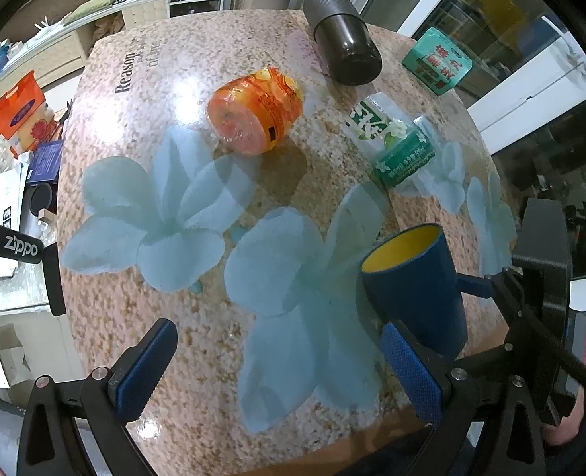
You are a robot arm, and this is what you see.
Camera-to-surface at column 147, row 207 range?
I'd estimate 176 mm.

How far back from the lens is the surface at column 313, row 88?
The camera is 247 mm from the surface at column 313, row 88.

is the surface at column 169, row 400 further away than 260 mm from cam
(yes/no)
No

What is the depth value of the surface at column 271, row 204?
203 mm, roughly.

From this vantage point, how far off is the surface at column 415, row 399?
I'd say 69 mm.

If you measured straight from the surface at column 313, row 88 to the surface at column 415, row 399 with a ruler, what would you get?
Straight line: 296 mm.

